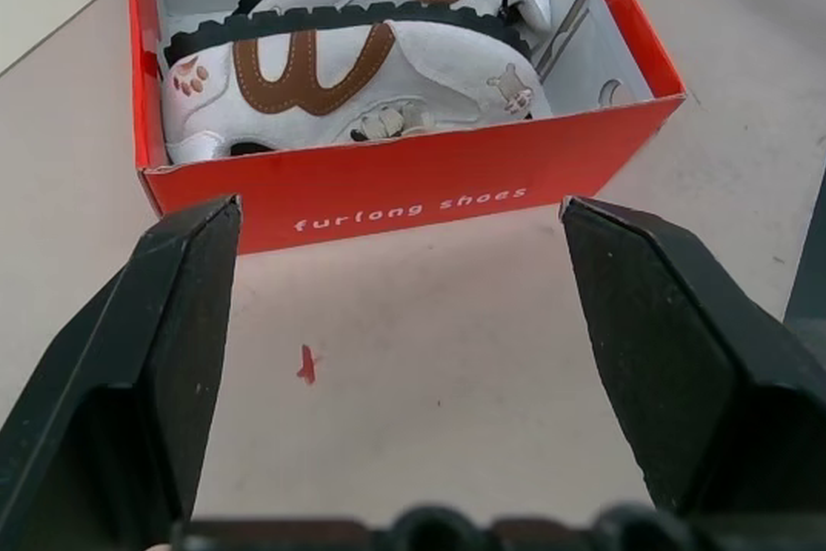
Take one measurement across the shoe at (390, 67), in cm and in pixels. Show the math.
Actual size ≈ 14.6 cm
Endpoints: (161, 95), (528, 51)
Size in the image = √((528 − 161)² + (95 − 51)²) = 370 px
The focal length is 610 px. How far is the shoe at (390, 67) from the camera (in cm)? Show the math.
Depth = focal length × actual size / size in the image = 610 × 14.6 / 370 = 24.1 cm
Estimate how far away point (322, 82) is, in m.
0.226
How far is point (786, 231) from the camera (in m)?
0.285
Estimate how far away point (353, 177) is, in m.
0.218
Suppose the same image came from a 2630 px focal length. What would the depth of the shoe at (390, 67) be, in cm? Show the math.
Depth = focal length × actual size / size in the image = 2630 × 14.6 / 370 = 103.8 cm
